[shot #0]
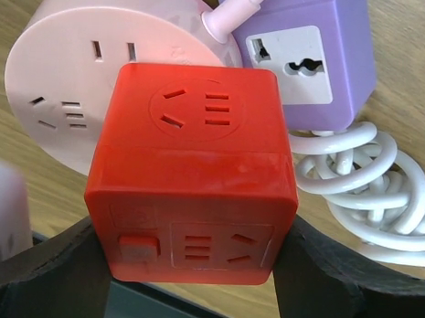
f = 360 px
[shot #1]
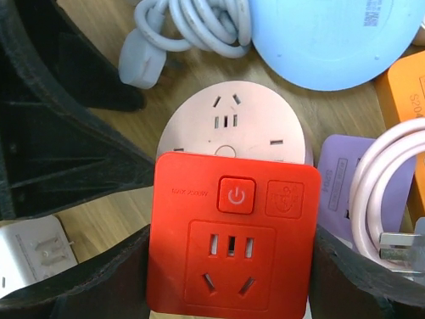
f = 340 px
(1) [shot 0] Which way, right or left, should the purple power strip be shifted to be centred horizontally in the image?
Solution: left
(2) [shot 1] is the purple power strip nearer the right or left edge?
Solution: right
